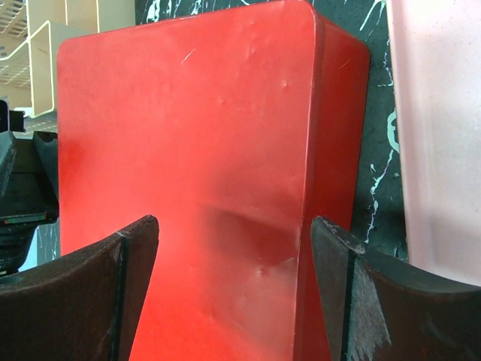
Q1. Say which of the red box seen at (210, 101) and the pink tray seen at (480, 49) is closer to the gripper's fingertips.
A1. the red box

